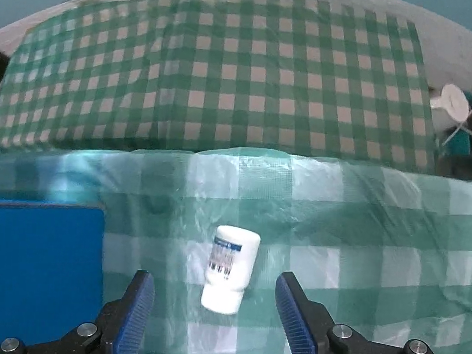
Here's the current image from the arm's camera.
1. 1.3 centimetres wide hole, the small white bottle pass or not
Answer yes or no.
No.
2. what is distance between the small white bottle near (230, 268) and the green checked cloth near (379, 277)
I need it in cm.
About 10.7 centimetres.
